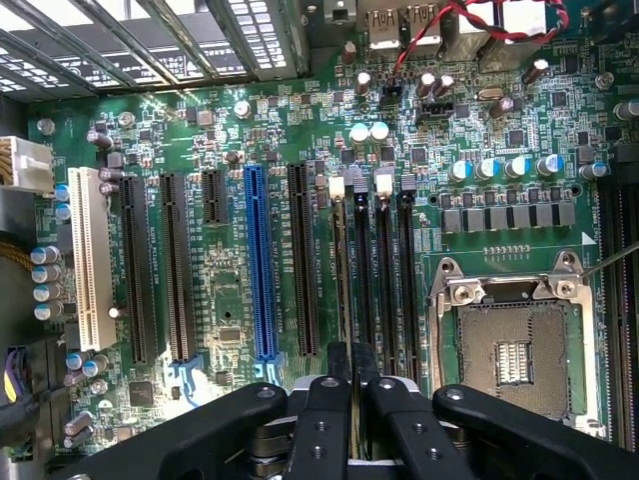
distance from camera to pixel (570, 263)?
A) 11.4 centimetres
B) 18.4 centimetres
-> B)
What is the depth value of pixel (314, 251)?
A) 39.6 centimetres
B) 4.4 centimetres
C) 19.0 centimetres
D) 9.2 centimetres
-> C)
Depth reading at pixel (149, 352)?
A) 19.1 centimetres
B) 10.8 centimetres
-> A)
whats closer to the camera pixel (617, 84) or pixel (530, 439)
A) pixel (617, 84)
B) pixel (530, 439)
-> B)
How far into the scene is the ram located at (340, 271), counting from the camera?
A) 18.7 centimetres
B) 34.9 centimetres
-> A)
